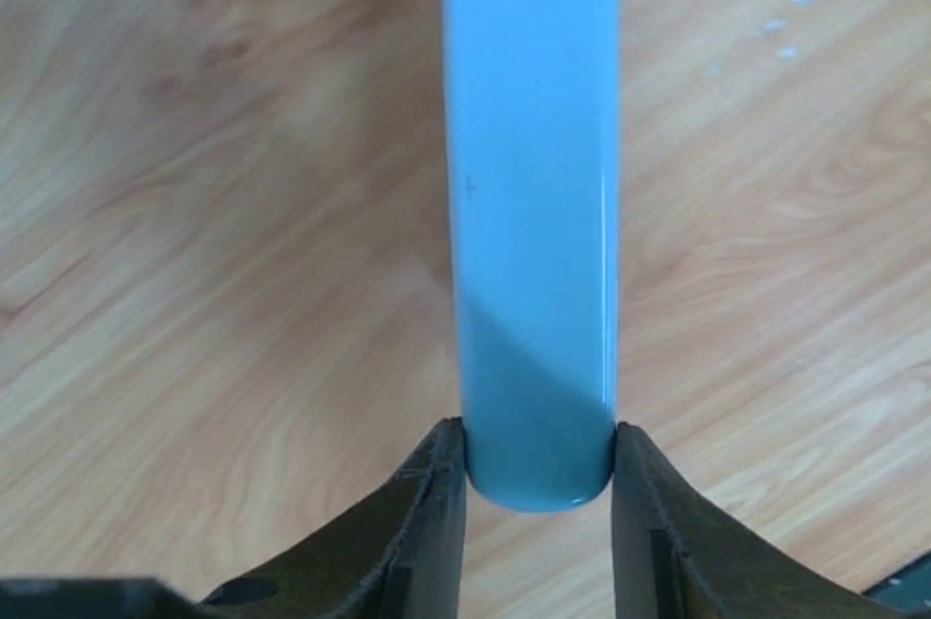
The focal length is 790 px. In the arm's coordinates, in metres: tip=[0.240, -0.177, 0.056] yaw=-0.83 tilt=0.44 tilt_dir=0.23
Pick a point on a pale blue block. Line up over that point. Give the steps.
Pale blue block: pixel (529, 196)
Where the gripper would land: (539, 437)
Gap right in the image ≈ -0.003 m
Gap up in the image ≈ 0.047 m
Image right, in the arm's axes = (cos(yaw), sin(yaw)) = (cos(-0.83), sin(-0.83)) = (0.675, -0.738)
Image up, in the arm's axes = (-sin(yaw), cos(yaw)) = (0.738, 0.675)
Move = gap right · image right + gap up · image up = -0.003 · (0.675, -0.738) + 0.047 · (0.738, 0.675) = (0.033, 0.034) m
New position = tip + move = (0.240, -0.177) + (0.033, 0.034) = (0.273, -0.143) m
Length of the move = √(0.033² + 0.034²) = 0.047 m
Lined up to begin with (within 0.02 m)? 0.047 ≥ 0.02, so no
